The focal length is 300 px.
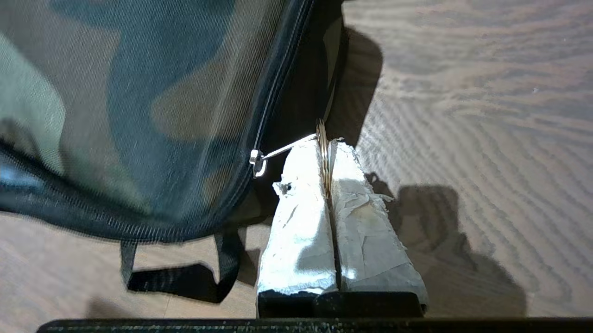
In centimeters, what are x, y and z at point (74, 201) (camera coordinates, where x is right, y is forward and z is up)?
(-10.9, 14.5, -1.6)

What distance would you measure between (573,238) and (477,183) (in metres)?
0.088

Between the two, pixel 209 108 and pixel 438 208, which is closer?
pixel 209 108

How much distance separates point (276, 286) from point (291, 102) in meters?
0.096

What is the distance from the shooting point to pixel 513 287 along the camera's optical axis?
0.256 m

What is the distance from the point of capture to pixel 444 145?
0.272 metres

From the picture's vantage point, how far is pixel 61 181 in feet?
0.482

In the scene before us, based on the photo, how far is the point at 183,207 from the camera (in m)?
0.132

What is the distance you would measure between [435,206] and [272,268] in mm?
239

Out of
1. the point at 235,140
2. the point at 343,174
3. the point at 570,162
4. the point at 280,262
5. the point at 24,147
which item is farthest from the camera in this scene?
the point at 570,162

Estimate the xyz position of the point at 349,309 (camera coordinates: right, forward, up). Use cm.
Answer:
(1.1, 6.4, -3.1)

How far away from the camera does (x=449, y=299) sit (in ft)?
0.871

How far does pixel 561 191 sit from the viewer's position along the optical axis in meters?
0.251

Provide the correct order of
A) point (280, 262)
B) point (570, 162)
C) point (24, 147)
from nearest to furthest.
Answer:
point (280, 262) < point (24, 147) < point (570, 162)

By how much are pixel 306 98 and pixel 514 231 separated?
22.8 centimetres

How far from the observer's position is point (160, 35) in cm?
13.7

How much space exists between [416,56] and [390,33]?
0.033 metres

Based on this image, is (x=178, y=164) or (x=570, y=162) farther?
(x=570, y=162)

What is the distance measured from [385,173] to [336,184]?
19.7cm

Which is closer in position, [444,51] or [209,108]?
[209,108]

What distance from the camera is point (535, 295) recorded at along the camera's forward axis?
0.252 meters

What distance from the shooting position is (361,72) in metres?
0.291

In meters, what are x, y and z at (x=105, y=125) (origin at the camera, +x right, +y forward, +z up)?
(-0.092, 0.142, 0.021)
